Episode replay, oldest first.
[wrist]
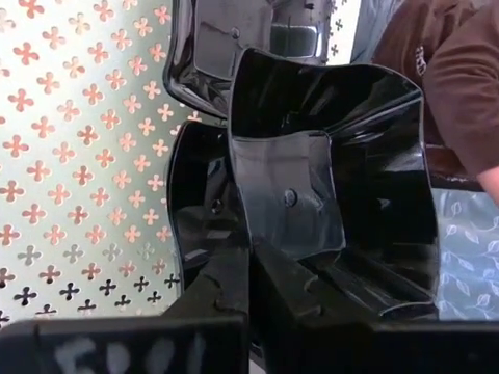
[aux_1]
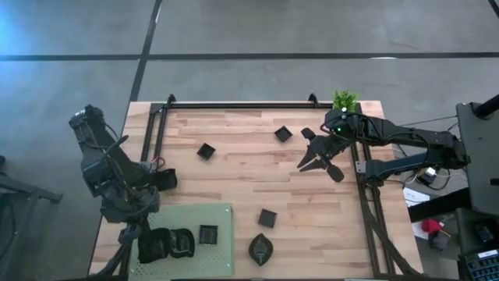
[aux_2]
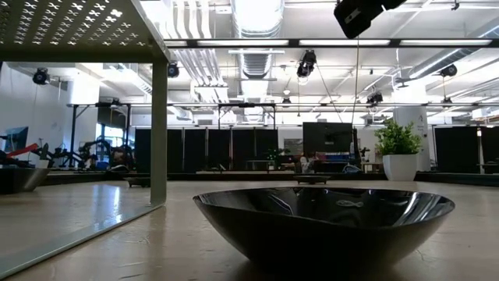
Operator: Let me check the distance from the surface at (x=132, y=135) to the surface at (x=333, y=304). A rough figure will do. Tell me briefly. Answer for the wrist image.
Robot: distance from the surface at (x=132, y=135) to the surface at (x=333, y=304) is roughly 0.10 m
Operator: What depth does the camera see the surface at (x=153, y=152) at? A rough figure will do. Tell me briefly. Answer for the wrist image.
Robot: The surface at (x=153, y=152) lies at roughly 0.14 m from the camera.
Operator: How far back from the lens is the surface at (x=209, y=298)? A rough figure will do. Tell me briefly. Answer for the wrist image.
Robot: The camera is separated from the surface at (x=209, y=298) by 0.06 m.
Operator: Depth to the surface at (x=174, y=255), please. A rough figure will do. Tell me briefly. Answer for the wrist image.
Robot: The z-distance from the camera to the surface at (x=174, y=255) is 0.16 m.
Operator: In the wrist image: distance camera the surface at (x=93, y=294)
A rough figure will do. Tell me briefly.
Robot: The estimated depth of the surface at (x=93, y=294) from the camera is 0.13 m.
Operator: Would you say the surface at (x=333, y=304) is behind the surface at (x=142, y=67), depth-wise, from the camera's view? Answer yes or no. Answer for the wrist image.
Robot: no
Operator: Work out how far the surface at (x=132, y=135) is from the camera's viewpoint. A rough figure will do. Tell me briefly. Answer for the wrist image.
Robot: Along the camera's viewing axis, the surface at (x=132, y=135) is 0.14 m out.
